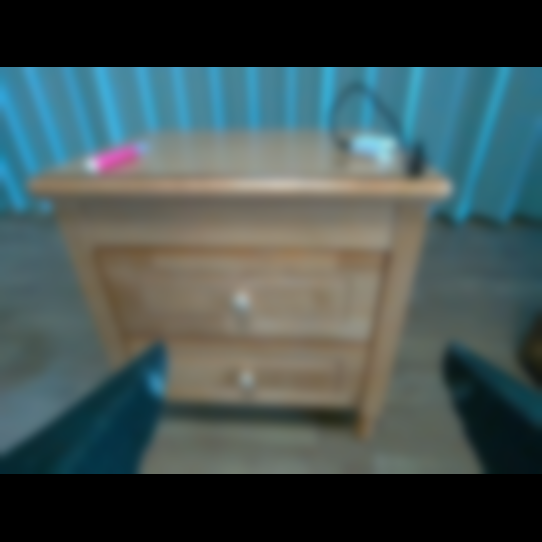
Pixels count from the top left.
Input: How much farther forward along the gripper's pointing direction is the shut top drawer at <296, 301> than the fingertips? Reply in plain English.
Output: The shut top drawer at <296, 301>: 11.7 inches.
